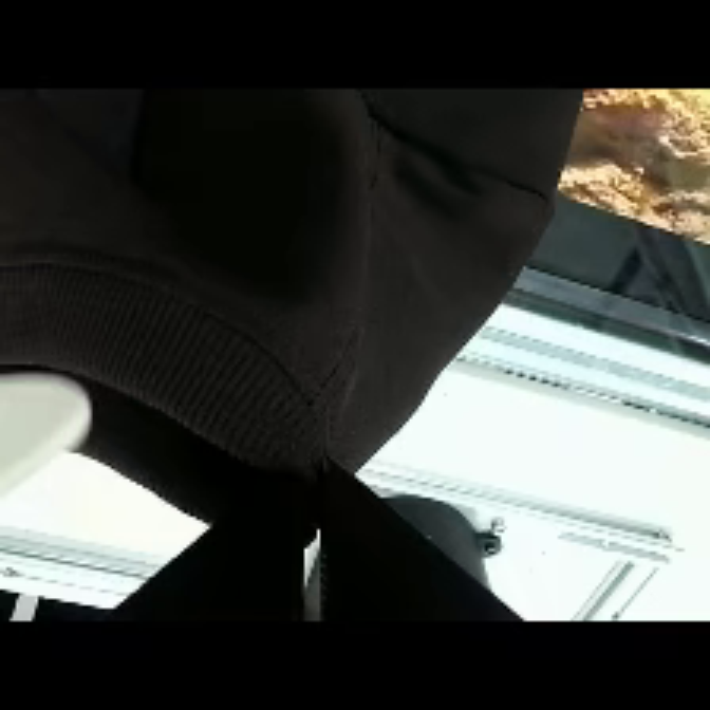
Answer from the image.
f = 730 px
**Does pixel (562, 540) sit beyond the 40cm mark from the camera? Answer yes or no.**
yes

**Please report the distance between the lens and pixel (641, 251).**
37.7cm

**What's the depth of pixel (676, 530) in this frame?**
48.1cm

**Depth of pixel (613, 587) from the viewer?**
51.2cm

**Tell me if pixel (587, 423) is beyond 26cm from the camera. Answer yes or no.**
yes

